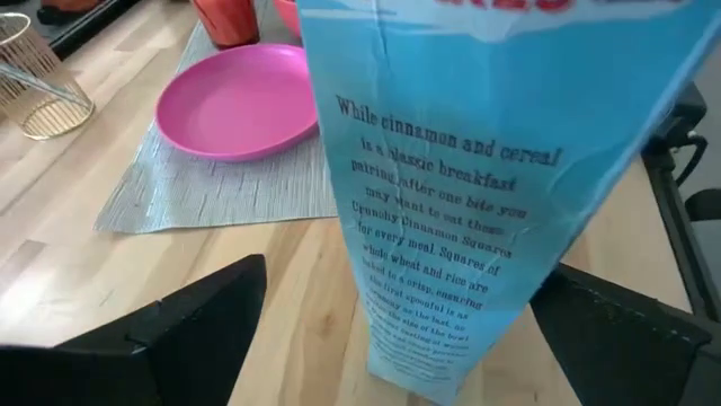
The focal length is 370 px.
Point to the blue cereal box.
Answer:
[495,169]

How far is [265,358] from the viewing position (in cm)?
25.0

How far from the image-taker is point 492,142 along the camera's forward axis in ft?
0.198

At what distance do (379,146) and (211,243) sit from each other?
275mm

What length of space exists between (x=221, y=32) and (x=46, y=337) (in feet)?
1.258

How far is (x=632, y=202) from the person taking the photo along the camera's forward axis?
31.2 cm

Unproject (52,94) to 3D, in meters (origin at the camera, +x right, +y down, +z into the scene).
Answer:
(-0.345, -0.125, 0.400)

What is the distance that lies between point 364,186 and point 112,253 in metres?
0.314

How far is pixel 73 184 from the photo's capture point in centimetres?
36.0

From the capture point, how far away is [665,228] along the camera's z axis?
296 mm

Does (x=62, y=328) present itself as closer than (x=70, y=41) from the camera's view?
Yes

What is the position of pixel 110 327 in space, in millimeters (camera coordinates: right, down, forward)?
(-44, 21, 63)

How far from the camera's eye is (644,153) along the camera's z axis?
0.340 metres

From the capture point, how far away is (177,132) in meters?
0.381

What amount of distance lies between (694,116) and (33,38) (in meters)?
0.619

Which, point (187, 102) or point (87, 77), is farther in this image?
point (87, 77)

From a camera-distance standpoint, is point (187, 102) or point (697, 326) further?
point (187, 102)

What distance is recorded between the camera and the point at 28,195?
1.158 ft
